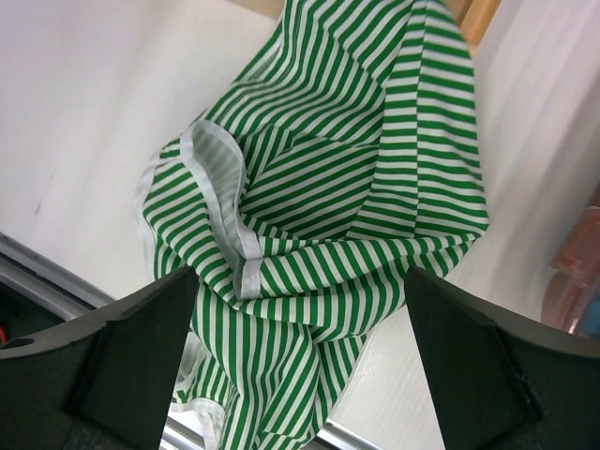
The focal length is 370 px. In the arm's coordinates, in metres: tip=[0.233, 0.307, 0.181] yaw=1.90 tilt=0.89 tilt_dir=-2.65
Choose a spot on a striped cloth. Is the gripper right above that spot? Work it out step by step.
Striped cloth: pixel (328, 177)
Where the gripper would land: (333, 256)
Error right in the image ≈ -0.010 m
Error up in the image ≈ 0.063 m
Image right, in the arm's axes = (cos(yaw), sin(yaw)) = (cos(1.90), sin(1.90)) = (-0.323, 0.946)
Image up, in the arm's axes = (-sin(yaw), cos(yaw)) = (-0.946, -0.323)
Move = error right × image right + error up × image up = -0.010 × (-0.323, 0.946) + 0.063 × (-0.946, -0.323) = (-0.056, -0.030) m
Goal = tip + move = (0.233, 0.307) + (-0.056, -0.030) = (0.177, 0.277) m
Distance to move = √((-0.056)² + (-0.030)²) = 0.064 m
Lined up (within 0.02 m)? 0.064 ≥ 0.02, so no
